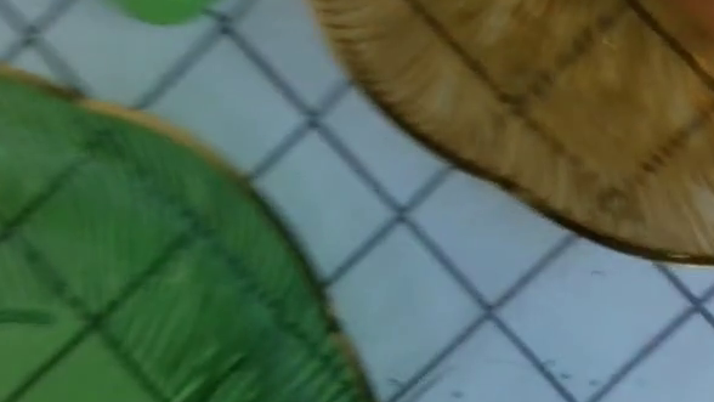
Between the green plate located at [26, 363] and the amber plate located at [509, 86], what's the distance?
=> Roughly 0.173 m
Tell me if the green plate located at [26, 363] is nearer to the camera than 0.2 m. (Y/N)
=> N
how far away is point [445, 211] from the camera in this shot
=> Roughly 0.332 m
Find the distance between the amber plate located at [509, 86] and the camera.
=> Roughly 0.321 m
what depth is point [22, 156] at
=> Roughly 0.327 m
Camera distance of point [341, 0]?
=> Roughly 0.311 m
